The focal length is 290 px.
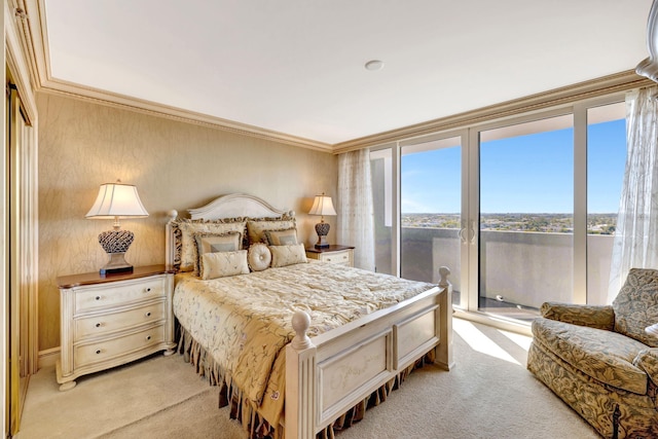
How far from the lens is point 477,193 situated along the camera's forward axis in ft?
11.3

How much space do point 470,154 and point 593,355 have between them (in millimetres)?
2375

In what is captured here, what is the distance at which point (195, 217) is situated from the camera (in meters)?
3.21

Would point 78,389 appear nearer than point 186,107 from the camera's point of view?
Yes

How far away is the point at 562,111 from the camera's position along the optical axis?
9.44 feet

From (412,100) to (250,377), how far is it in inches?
111

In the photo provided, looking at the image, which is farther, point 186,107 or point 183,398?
point 186,107

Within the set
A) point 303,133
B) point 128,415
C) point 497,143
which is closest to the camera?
point 128,415

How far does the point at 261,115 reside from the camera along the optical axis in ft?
11.0

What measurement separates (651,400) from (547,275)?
167cm

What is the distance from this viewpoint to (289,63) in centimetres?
220

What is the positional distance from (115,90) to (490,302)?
4557 mm

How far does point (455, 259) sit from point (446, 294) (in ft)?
4.48

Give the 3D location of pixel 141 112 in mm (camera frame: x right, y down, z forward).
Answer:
(-1916, -1092, 2928)

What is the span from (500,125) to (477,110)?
0.33m

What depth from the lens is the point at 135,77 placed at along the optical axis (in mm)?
2402

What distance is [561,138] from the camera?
2979mm

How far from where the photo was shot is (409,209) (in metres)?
4.17

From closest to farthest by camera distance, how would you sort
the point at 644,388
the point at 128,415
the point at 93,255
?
the point at 644,388 → the point at 128,415 → the point at 93,255

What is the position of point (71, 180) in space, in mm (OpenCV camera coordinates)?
(-2301, -349, 2562)

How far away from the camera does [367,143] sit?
444 cm

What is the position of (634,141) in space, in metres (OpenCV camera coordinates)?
(2.57, -0.66, 2.41)

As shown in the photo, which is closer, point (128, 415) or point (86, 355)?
point (128, 415)
